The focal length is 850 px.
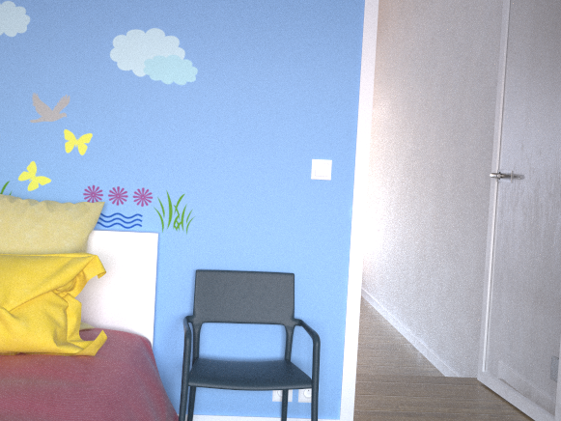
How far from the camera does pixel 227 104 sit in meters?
3.37

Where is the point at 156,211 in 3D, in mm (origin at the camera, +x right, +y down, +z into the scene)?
(-489, 5, 3375)

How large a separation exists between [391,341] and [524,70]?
124 inches

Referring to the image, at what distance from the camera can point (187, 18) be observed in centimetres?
333

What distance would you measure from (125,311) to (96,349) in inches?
22.4

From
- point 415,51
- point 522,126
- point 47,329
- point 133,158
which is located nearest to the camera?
point 47,329

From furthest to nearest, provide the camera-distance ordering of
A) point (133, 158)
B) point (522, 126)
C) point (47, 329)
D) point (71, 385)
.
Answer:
point (522, 126), point (133, 158), point (47, 329), point (71, 385)

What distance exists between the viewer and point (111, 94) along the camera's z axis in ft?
10.9

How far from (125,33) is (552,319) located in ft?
7.18

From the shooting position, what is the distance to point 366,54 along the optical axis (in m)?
3.39

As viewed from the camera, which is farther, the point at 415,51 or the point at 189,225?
the point at 415,51

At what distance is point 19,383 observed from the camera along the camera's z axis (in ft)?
7.71

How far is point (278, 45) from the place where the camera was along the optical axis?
3368 mm

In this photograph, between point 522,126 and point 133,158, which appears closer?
point 133,158

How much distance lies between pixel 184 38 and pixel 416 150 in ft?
12.7

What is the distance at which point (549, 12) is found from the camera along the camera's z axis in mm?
3915

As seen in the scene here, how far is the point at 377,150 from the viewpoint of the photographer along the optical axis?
8.55 m

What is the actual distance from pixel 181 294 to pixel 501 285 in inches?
69.5

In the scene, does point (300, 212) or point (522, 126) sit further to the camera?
point (522, 126)

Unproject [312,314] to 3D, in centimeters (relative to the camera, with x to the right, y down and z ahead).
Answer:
(13, 42, 345)

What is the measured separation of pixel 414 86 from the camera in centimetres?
707

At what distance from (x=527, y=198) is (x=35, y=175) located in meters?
2.25

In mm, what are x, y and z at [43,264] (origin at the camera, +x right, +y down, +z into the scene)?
(-764, 173, 2752)
